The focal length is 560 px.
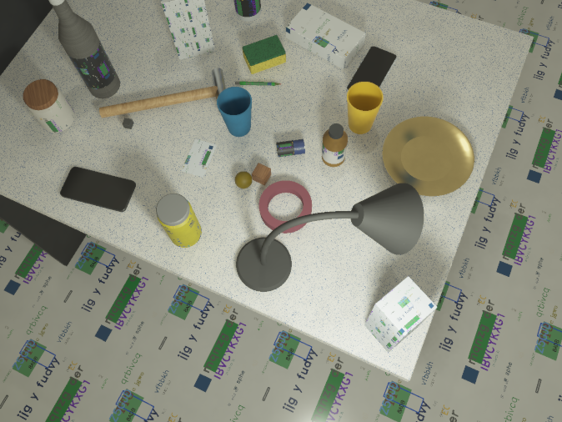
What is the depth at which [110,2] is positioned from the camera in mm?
1435

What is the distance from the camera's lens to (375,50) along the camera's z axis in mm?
1336

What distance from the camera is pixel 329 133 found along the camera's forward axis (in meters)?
1.134

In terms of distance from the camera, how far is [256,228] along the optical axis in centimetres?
118.0

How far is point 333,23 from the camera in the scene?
4.366 ft

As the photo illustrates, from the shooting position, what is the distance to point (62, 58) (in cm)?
137.2

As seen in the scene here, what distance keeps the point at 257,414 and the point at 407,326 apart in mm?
1041

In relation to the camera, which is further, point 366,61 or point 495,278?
point 495,278

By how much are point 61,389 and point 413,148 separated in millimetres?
1401

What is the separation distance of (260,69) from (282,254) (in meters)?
0.470

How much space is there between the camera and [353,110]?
1.164 m

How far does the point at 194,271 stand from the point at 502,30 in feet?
3.064

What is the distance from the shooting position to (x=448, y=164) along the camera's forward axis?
1.217 m

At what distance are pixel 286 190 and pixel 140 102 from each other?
1.327 feet

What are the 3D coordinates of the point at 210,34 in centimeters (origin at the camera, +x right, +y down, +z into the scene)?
(-16.6, -41.6, 130.5)

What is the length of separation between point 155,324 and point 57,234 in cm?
45.1

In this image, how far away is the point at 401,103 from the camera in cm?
128.5

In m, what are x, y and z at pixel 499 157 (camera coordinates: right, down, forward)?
(0.825, -0.204, 2.115)

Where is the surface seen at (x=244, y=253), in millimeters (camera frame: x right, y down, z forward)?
(-74, 86, 1141)
